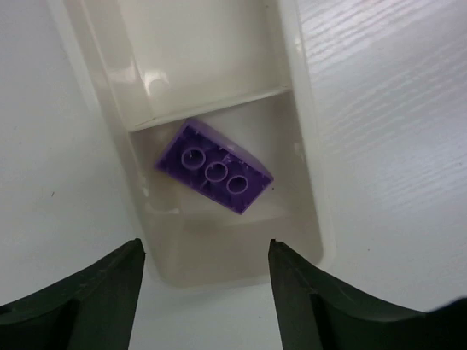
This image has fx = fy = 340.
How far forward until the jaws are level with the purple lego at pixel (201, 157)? 2.4 inches
